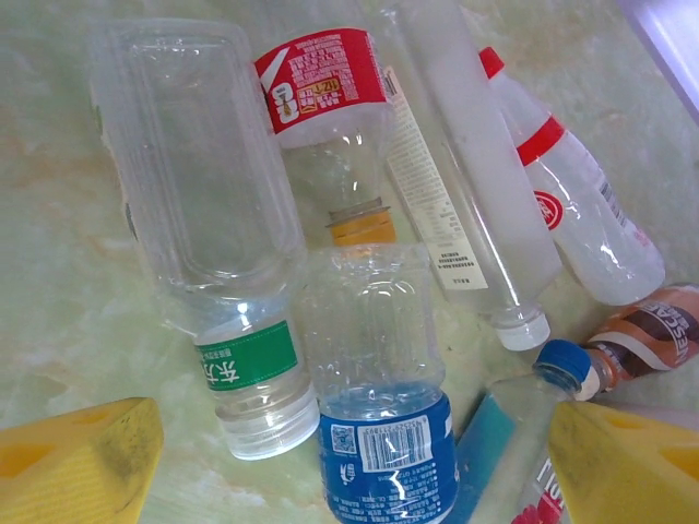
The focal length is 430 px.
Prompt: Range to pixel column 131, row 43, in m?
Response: ~0.14 m.

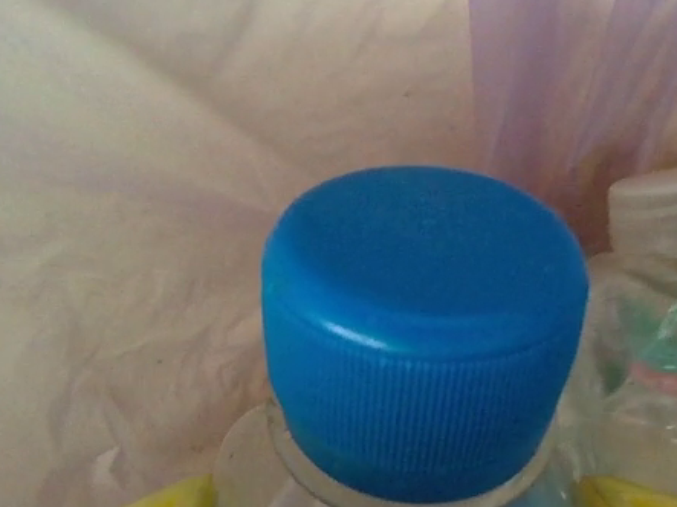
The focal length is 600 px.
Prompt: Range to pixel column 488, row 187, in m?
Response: ~0.08 m.

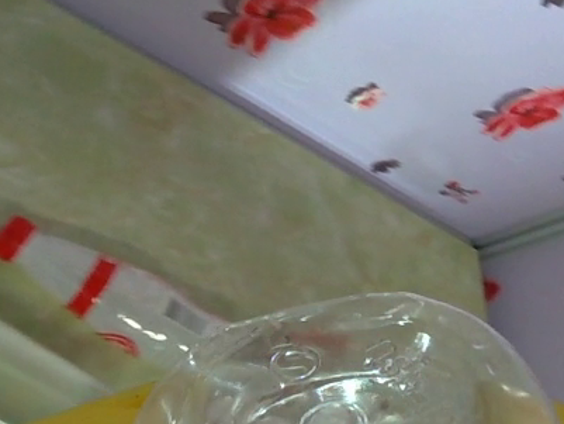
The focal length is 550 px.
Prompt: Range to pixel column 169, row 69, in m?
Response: ~0.57 m.

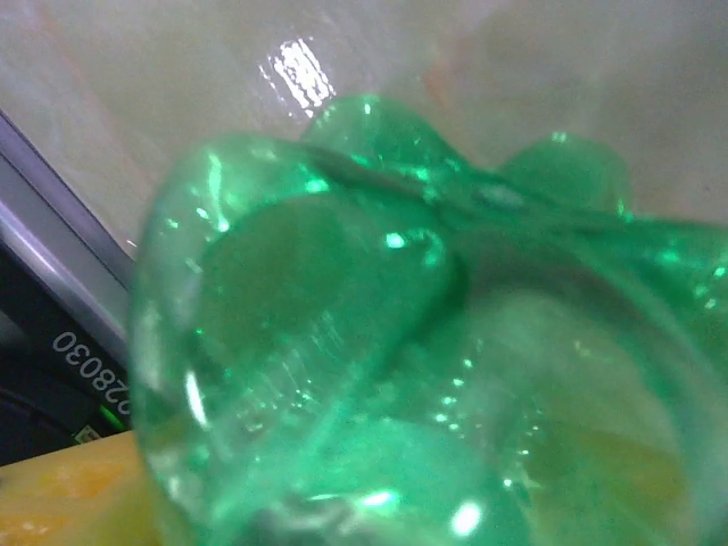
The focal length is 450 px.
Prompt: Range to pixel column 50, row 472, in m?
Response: ~0.07 m.

